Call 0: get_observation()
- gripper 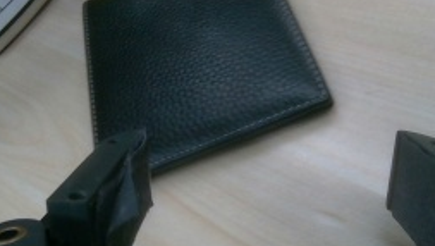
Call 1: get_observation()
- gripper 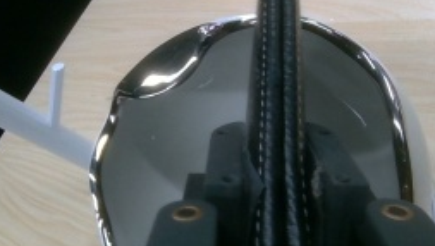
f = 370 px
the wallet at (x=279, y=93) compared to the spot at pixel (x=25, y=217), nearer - the wallet at (x=279, y=93)
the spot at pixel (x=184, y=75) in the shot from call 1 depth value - 164 mm
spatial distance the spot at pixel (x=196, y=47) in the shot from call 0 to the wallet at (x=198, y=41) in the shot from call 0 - 3 mm
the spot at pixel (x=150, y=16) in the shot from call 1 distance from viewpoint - 436 mm
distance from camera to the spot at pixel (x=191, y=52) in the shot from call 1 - 163 mm
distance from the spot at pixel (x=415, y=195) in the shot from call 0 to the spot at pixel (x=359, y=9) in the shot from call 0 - 103 mm
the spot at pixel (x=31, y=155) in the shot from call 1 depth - 425 mm
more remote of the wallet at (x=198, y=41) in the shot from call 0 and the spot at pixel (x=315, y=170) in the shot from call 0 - the wallet at (x=198, y=41) in the shot from call 0
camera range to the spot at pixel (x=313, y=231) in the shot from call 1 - 80 mm
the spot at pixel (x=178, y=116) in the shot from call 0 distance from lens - 160 mm
